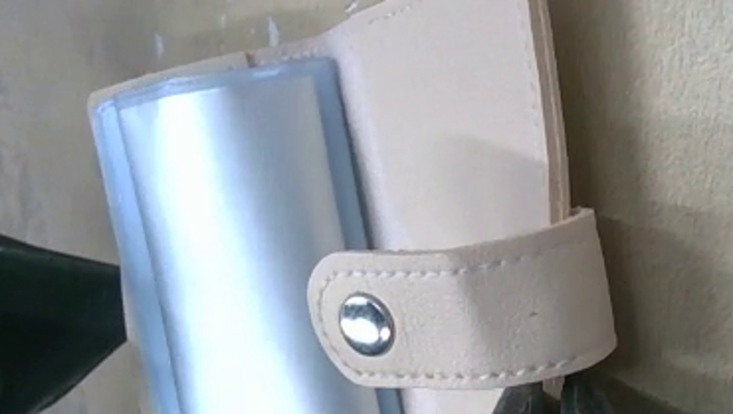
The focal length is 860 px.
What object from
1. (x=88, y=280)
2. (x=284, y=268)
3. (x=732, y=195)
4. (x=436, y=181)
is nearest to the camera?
(x=732, y=195)

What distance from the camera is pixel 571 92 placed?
142 millimetres

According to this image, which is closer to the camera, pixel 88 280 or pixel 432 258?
pixel 432 258

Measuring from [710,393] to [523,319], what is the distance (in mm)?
33

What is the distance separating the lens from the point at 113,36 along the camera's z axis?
1.023 ft

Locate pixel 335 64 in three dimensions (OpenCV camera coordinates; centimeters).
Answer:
(-0.5, -2.9, 18.5)

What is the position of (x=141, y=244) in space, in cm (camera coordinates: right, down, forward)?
(-4.9, 0.9, 21.0)

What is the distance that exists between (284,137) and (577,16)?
0.234 feet

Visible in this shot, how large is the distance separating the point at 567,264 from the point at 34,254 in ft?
0.594

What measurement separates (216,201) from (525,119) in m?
0.080

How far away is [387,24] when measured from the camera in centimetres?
16.7

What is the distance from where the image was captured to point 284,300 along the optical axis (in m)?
0.190

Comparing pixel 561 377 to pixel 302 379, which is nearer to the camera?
pixel 561 377

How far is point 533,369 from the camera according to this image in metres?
0.124

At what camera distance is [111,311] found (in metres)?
0.254

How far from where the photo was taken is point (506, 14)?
5.38 inches

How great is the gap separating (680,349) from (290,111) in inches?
3.73

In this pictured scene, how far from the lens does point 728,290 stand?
120mm

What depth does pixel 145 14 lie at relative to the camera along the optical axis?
0.287 metres

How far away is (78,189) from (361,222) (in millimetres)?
226

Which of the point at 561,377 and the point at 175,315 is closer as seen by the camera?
the point at 561,377

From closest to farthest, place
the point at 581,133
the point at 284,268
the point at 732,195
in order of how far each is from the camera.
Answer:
the point at 732,195 < the point at 581,133 < the point at 284,268

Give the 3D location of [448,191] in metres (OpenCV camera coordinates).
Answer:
(0.015, -0.003, 0.159)
